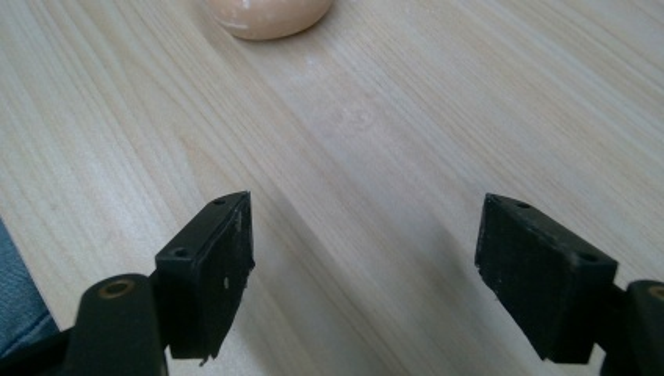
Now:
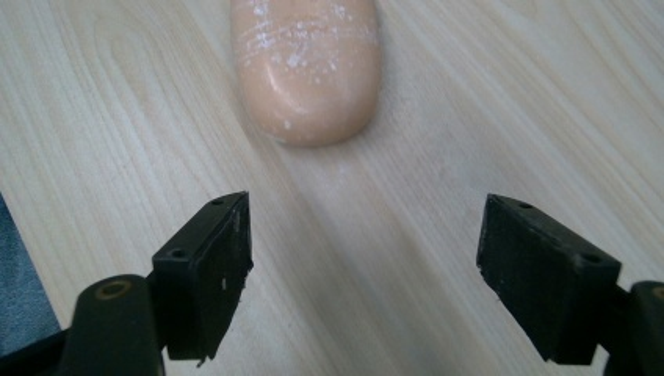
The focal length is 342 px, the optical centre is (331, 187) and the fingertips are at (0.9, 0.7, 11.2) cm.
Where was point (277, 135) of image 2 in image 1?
[237, 20]
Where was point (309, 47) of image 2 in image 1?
out of view
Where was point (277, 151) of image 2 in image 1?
[240, 50]
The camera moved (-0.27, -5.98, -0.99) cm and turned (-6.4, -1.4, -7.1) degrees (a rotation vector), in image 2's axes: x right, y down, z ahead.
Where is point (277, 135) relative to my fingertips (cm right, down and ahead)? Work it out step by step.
Same point in image 1: (237, 20)
Lens distortion: small
Without the rotation = (237, 20) rotated by (6.4, 1.4, 7.1) degrees = (265, -40)
Disparity in y = -40 - 135 = -175 px
Pixels from centre = -40 - 187 = -227 px
Depth = (focal length * move down - pixels from centre * move ahead) / disparity = (342 * (-5.98) - (-227) * (-0.99)) / (-175) = (-2045.16 - 224.73) / (-175) = -2269.89 / (-175) = 13.0 cm
Right of the camera = (x - centre x) * depth / focal length = (277 - 331) * 13.0 / 342 = -2.1 cm
Down from the camera = (y - centre y) * depth / focal length = (135 - 187) * 13.0 / 342 = -2.0 cm
Offset = (right, down, depth) - fingertips = (-2.1, -2.0, 13.0) - (0.9, 0.7, 11.2) = (-3.0, -2.7, 1.8) cm
Between the fingers? no
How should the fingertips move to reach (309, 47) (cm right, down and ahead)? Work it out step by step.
Same point in image 1: out of view, so can't triangulate
Depth: about 12.1 cm
Right of the camera = (x - centre x) * depth / focal length = (309 - 331) * 12.1 / 342 = -0.8 cm
Down from the camera = (y - centre y) * depth / focal length = (47 - 187) * 12.1 / 342 = -5.0 cm
Offset = (right, down, depth) - fingertips = (-0.8, -5.0, 12.1) - (0.9, 0.7, 11.2) = (-1.7, -5.7, 0.9) cm
Between the fingers? no
